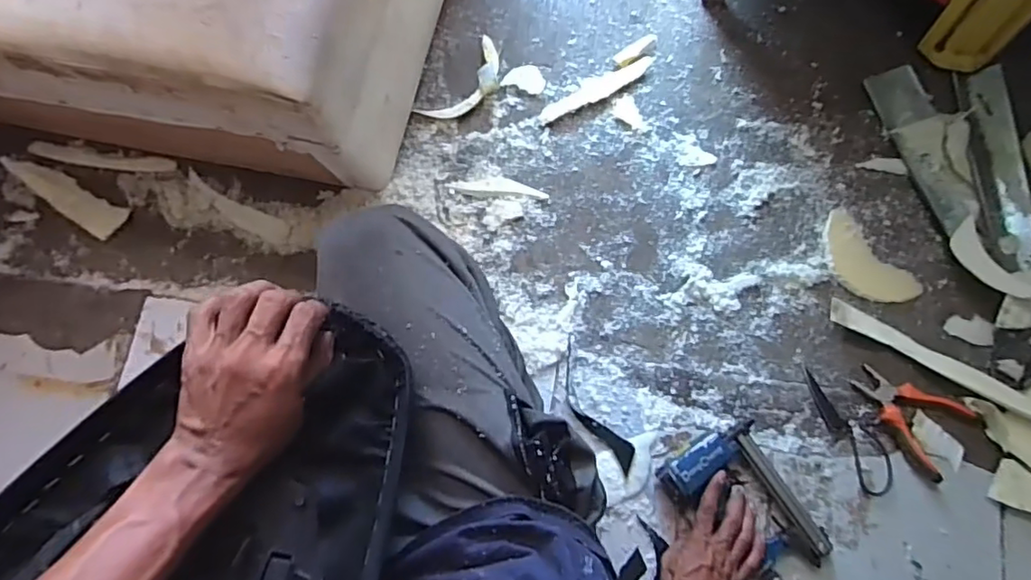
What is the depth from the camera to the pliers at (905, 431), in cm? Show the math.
Edges: (866, 364), (972, 418)
Physical size across the view ≈ 16.0 cm
Size in the image = √((972 - 866)² + (418 - 364)²) = 119 px
Focal length ≈ 590 px
Depth = focal length · physical size / size in the image = 590 · 16.0 / 119 = 79.3 cm
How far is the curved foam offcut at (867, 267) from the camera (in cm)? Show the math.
Edges: (829, 211), (917, 297)
Physical size across the view ≈ 17.4 cm
Size in the image = √((917 - 829)² + (297 - 211)²) = 123 px
Depth = focal length · physical size / size in the image = 590 · 17.4 / 123 = 83.5 cm
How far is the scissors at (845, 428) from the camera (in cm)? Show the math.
Edges: (807, 367), (880, 497)
Physical size across the view ≈ 20.3 cm
Size in the image = √((880 - 807)² + (497 - 367)²) = 149 px
Depth = focal length · physical size / size in the image = 590 · 20.3 / 149 = 80.4 cm
